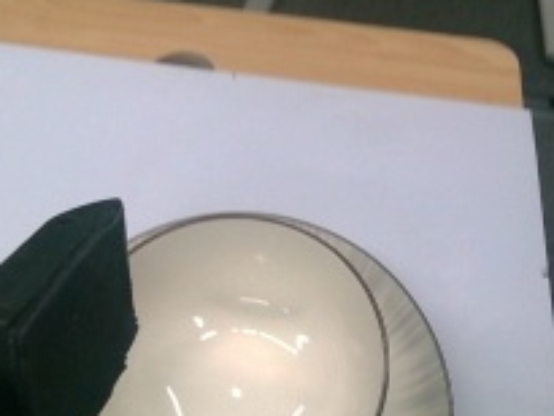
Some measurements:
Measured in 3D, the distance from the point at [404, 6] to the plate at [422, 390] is 139.4 cm.
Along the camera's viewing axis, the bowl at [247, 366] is 27.3 cm out.
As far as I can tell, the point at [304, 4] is 148.6 cm from the camera.
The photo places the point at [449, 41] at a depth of 45.8 cm.
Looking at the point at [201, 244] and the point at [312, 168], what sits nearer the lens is the point at [201, 244].
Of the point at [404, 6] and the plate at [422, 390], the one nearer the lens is the plate at [422, 390].
